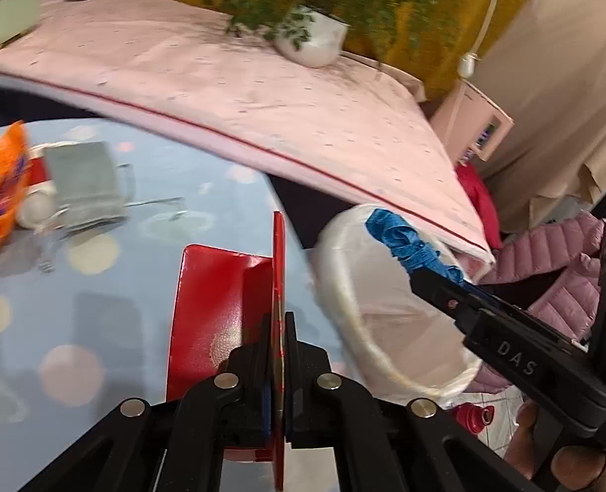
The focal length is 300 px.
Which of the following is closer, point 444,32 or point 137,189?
point 137,189

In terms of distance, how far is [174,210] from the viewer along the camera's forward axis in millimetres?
272

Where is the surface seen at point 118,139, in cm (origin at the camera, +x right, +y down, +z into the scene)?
(-21.4, -12.6, 29.2)

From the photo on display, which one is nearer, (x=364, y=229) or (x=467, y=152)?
(x=364, y=229)

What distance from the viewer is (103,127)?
0.957ft

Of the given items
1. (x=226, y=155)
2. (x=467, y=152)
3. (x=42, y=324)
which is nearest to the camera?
(x=42, y=324)

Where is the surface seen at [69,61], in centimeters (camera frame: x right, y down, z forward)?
(-32.1, -26.1, 27.1)

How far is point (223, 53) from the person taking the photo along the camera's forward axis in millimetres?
485

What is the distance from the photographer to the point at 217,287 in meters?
0.132

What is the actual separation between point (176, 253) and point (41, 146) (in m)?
0.182

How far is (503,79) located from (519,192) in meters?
0.418

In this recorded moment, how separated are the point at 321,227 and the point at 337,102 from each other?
0.285 m

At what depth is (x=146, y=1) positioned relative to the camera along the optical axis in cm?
60.1

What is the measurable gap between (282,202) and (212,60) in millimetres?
302

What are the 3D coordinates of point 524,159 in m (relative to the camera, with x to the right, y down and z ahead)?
(0.840, -0.316, 0.885)

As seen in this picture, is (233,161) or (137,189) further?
(233,161)

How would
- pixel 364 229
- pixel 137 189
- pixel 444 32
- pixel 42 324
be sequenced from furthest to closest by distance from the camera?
1. pixel 444 32
2. pixel 364 229
3. pixel 137 189
4. pixel 42 324

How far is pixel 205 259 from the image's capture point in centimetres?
13.6

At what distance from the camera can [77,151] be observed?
0.694 feet

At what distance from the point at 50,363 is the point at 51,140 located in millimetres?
257

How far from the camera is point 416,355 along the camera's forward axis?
41.5 centimetres

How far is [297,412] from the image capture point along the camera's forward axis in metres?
0.073

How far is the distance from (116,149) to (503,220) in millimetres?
1235
